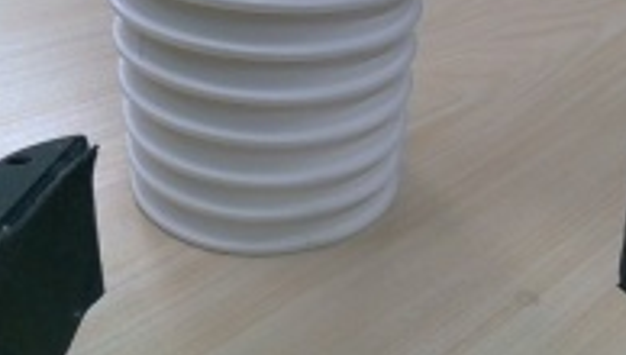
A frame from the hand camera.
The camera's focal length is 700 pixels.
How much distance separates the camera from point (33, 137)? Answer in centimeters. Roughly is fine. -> 24 centimeters
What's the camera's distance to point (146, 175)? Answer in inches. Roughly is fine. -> 8 inches
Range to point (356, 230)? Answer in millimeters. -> 208 millimeters
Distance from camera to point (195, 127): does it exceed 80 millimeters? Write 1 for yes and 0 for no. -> 1
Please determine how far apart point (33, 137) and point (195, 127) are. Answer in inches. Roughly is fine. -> 4 inches
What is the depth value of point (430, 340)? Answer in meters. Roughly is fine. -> 0.18 meters
